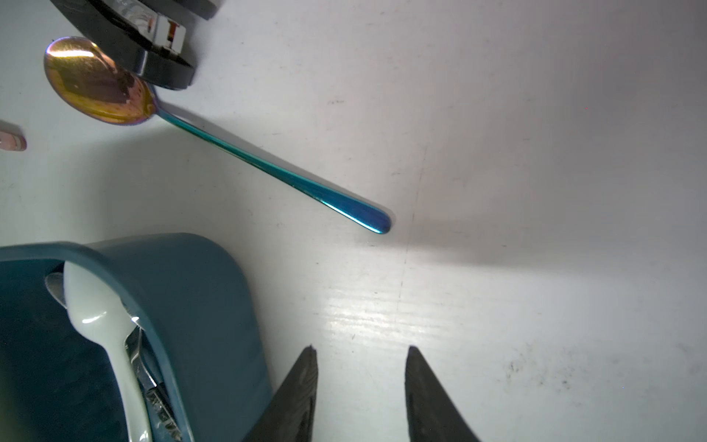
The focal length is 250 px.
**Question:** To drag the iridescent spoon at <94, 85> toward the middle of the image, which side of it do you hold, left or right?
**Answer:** Right

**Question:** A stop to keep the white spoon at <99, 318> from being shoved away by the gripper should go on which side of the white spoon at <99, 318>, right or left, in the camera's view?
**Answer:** Left

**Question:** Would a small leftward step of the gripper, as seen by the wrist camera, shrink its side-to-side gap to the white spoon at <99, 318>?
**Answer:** Yes

